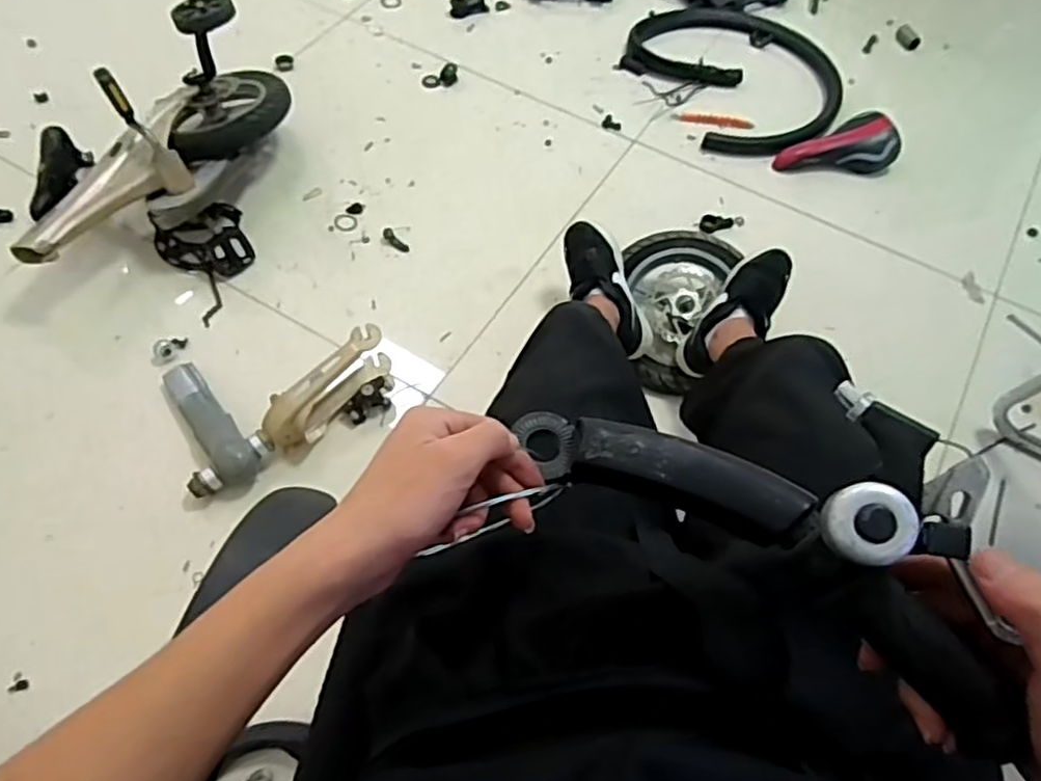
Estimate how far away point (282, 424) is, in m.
1.050
